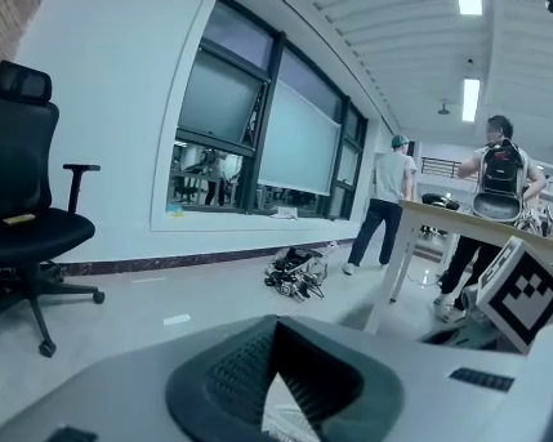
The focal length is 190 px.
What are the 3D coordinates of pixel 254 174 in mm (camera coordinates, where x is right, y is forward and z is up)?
(-237, 2070, 506)

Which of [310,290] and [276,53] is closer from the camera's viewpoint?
[310,290]

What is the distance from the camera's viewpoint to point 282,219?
2.379m

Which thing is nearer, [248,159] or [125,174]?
[125,174]

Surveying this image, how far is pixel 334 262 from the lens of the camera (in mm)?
2288

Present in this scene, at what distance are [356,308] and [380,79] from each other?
360.8cm

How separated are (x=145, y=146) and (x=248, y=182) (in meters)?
1.165

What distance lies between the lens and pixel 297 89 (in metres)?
2.295

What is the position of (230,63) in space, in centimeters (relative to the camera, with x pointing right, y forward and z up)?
(-45.3, 158.8, 155.6)

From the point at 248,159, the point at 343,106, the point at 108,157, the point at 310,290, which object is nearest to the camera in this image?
the point at 108,157

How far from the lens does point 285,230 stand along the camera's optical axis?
7.163 feet

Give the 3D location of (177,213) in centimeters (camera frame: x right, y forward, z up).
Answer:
(-79.1, 144.9, 6.4)

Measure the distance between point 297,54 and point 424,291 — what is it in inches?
130.12

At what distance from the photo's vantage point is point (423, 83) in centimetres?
235.5

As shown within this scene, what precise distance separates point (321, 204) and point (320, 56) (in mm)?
2327

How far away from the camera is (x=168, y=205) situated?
142.3 centimetres

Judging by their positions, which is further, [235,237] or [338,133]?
[338,133]

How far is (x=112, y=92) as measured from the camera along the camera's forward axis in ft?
2.705

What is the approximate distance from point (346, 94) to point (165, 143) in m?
3.254

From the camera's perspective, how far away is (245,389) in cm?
7.2

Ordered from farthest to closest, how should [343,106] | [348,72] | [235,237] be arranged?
[343,106] > [348,72] > [235,237]

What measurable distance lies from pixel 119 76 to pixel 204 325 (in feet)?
4.999

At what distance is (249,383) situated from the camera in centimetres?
7.4
